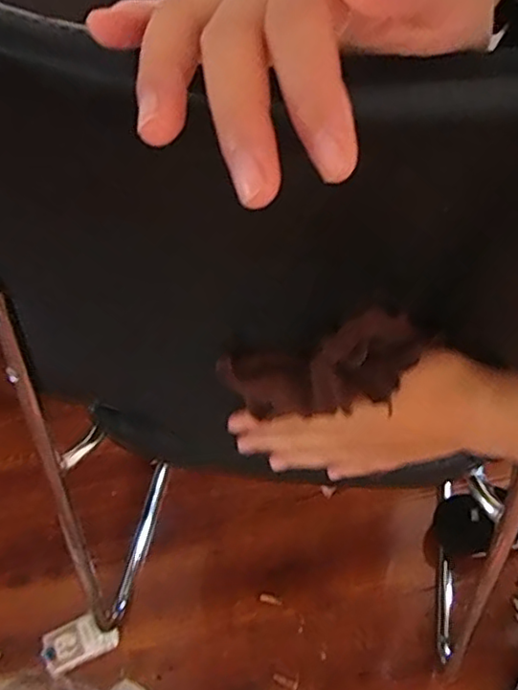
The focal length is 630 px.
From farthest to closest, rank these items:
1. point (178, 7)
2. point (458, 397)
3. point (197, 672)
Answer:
point (197, 672) > point (458, 397) > point (178, 7)

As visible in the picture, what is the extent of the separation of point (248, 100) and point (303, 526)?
854mm

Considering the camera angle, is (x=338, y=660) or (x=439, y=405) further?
(x=338, y=660)

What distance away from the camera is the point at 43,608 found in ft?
2.87

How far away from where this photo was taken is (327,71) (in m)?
0.17

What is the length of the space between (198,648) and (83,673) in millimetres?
151

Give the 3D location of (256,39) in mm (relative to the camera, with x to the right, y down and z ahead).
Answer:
(0, -80, 172)

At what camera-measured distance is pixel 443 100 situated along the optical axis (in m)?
0.21

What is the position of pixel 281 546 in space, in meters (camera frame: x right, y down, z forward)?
(0.035, 0.307, 0.925)

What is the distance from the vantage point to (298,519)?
952mm

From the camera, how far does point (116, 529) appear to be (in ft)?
3.10

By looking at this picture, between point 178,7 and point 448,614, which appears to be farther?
point 448,614

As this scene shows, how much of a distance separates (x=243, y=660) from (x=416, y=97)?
0.79 metres

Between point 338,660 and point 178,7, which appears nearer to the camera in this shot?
point 178,7

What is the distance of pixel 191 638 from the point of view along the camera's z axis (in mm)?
835

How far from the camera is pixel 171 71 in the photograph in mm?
179

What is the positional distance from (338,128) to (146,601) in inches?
33.36

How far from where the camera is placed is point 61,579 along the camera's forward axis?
2.941 ft

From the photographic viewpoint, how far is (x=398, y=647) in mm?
814

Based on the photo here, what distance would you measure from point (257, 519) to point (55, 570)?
11.86 inches

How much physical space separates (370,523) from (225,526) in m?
0.22

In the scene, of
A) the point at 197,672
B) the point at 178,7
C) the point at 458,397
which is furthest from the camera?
the point at 197,672

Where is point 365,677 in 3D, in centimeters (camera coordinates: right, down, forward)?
(14.2, 44.2, 79.1)
